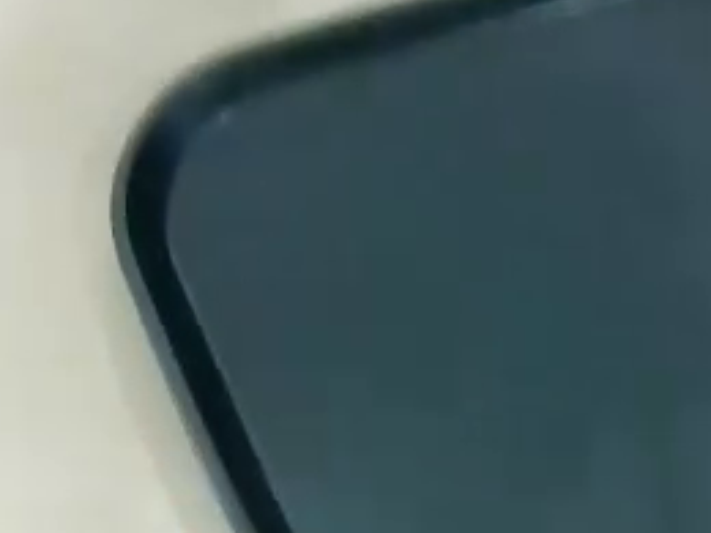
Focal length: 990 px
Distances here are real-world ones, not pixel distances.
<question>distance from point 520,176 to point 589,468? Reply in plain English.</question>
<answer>Between point 520,176 and point 589,468, the distance is 9.4 cm.</answer>
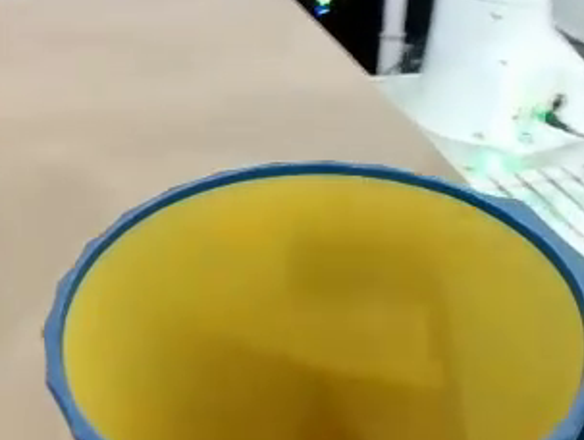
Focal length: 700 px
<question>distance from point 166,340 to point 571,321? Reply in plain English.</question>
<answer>Between point 166,340 and point 571,321, the distance is 6.7 cm.</answer>
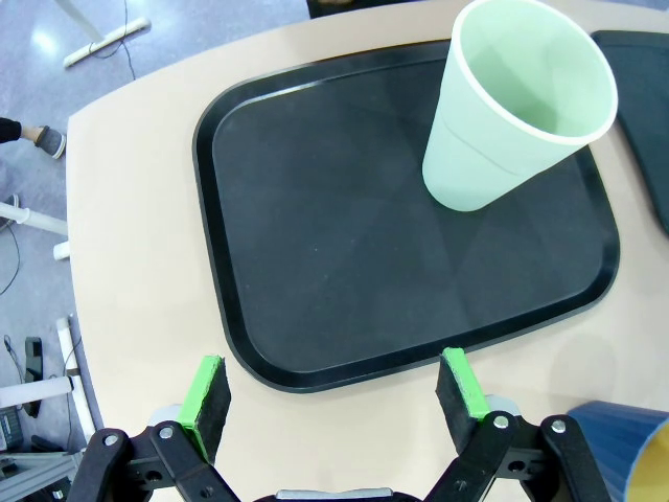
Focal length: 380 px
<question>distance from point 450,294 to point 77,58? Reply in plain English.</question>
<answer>Between point 450,294 and point 77,58, the distance is 200.9 cm.</answer>
